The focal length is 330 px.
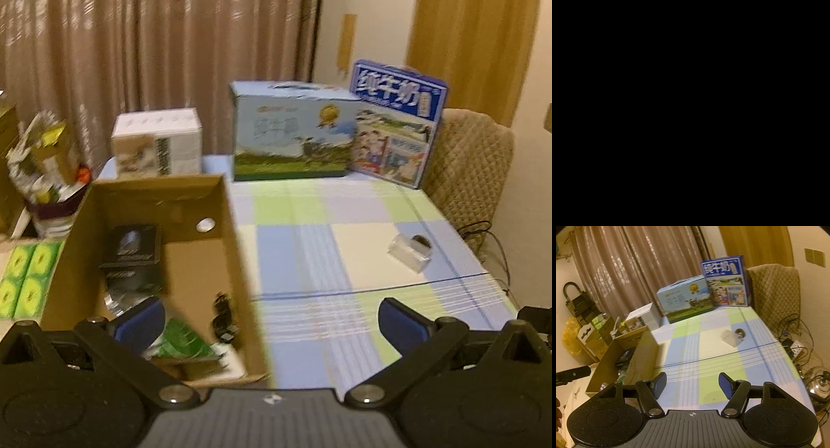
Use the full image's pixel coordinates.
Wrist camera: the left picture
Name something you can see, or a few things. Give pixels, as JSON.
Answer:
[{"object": "cardboard box", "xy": [233, 250]}]

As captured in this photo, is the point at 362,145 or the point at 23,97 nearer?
the point at 362,145

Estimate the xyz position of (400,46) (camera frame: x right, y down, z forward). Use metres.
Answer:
(0.340, -0.486, 0.749)

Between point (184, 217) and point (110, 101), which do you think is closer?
point (184, 217)

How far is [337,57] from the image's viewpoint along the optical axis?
45.37 inches

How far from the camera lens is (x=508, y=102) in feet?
2.773

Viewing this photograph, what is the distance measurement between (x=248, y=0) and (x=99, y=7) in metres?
0.715

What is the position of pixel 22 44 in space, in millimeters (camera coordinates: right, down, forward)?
(-1284, -907, 1074)

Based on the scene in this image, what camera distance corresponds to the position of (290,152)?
28.12 inches

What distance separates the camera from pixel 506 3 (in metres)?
0.623

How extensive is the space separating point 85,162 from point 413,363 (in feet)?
6.179

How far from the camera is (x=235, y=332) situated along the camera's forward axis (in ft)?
1.219

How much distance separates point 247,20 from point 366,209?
1.141 m

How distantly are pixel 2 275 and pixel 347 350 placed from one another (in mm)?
980

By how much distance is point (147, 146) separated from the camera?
1.985 ft

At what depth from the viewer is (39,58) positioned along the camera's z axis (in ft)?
3.739

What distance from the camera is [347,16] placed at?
98.9 cm

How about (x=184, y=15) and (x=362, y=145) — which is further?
(x=184, y=15)
